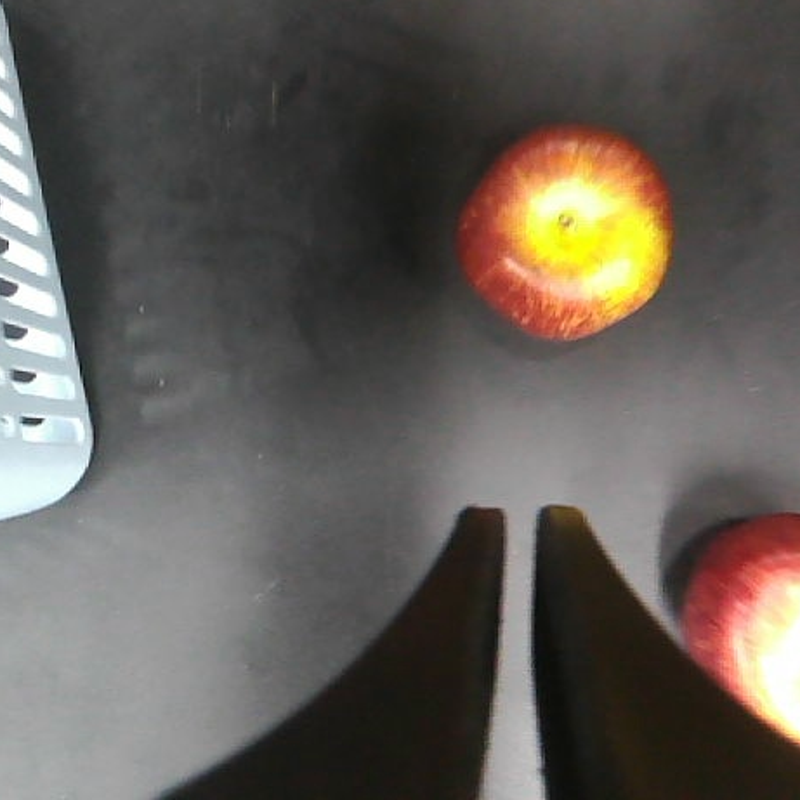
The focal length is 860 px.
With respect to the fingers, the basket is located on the left.
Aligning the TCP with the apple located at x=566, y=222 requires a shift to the right.
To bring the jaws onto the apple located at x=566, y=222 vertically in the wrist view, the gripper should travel 1.0 cm up.
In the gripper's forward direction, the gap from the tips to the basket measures 16.3 cm.
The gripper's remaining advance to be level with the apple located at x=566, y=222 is 18.7 cm.
